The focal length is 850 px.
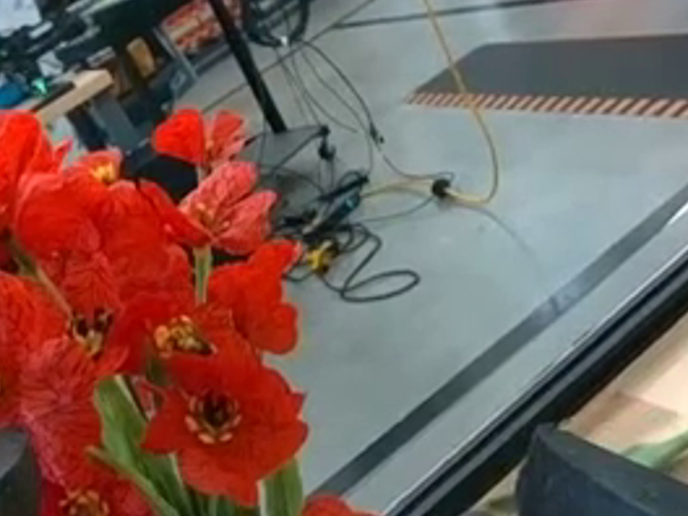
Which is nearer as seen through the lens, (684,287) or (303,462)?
(684,287)

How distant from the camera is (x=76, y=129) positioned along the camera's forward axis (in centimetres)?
295.1

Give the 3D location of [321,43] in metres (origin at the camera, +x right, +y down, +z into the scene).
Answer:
(-0.152, -1.215, 4.931)

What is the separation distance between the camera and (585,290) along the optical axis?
205.2 centimetres

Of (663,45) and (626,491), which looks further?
(663,45)

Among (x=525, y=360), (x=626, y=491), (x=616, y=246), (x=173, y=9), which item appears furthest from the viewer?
(x=173, y=9)

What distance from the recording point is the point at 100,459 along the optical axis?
13.6 centimetres

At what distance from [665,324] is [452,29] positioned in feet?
12.610

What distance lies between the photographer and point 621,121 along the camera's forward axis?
106.45 inches

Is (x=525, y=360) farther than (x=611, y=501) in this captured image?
Yes

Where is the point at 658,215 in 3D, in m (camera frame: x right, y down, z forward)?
(0.742, -0.098, 2.198)

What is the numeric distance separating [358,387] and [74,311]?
1.982 m

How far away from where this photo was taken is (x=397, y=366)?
209.7cm

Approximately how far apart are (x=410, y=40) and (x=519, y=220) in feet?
6.891

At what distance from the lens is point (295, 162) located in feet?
11.365

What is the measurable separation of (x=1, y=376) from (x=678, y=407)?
16.60 inches

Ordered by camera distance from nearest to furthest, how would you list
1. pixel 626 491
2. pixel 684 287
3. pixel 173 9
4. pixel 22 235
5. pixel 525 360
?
pixel 626 491 < pixel 22 235 < pixel 684 287 < pixel 525 360 < pixel 173 9

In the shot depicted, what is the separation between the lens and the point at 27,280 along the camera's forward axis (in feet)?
0.423

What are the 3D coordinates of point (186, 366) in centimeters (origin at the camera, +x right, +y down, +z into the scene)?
(-2.8, 1.9, 14.4)

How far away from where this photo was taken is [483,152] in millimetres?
2915

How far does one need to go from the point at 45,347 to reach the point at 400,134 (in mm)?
3271

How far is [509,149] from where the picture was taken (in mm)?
2849

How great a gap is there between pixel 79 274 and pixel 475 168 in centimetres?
275.2
